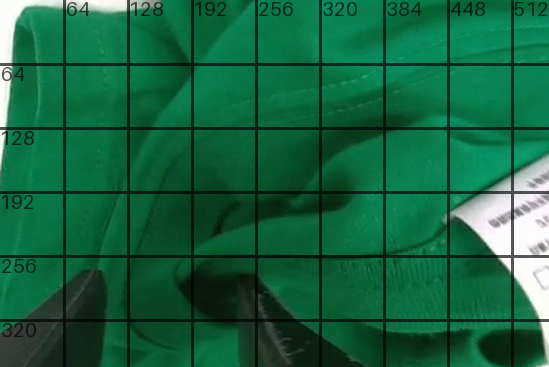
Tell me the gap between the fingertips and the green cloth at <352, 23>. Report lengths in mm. 79
